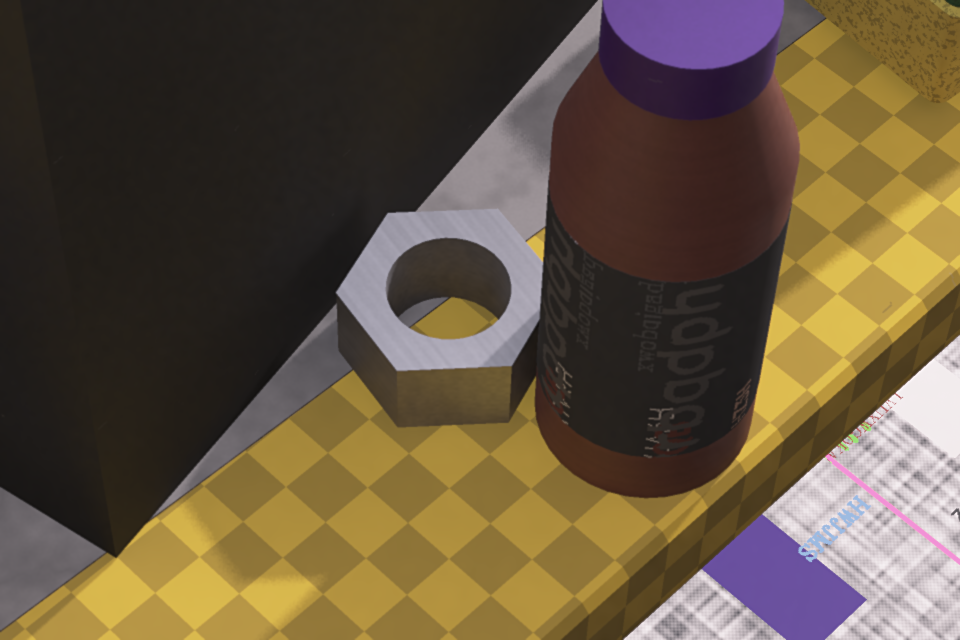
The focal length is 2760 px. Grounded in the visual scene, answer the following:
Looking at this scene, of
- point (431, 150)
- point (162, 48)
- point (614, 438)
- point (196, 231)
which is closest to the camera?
point (162, 48)

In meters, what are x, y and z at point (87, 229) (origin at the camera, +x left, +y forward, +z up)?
(0.065, 0.454, 0.015)

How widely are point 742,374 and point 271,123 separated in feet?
0.330

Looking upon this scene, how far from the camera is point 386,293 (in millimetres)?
548

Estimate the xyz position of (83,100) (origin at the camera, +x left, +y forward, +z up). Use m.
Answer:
(0.062, 0.431, 0.034)

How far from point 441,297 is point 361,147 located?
0.145 ft

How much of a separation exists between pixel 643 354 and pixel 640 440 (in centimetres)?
2.9

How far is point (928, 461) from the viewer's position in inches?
59.82

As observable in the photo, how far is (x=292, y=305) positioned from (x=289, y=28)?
79mm

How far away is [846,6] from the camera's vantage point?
603mm

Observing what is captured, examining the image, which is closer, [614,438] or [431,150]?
[614,438]

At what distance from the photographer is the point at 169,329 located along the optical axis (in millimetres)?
501

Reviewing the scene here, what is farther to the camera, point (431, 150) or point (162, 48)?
point (431, 150)

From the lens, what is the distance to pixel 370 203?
556 mm

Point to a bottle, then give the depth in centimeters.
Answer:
(664, 244), 47.4 centimeters

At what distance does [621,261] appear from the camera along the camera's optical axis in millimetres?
481

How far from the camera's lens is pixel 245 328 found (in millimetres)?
531

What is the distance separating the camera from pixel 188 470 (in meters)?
0.541
